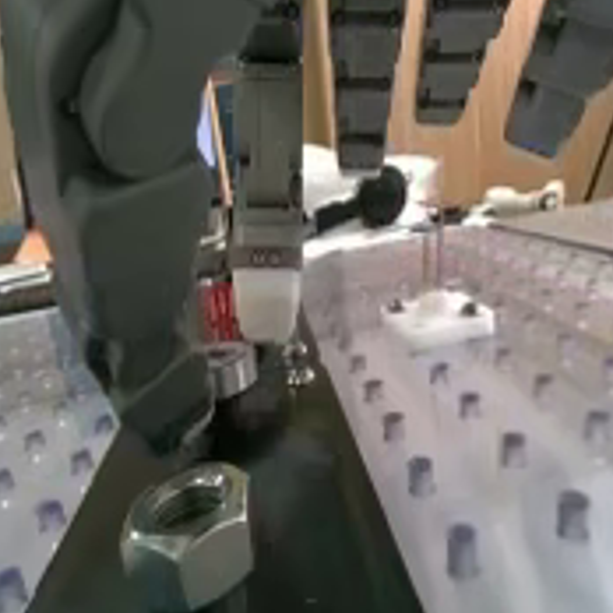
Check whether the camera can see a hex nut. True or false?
True
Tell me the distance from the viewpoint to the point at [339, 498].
Approx. 10.1 cm
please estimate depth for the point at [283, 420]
Approx. 13.6 cm
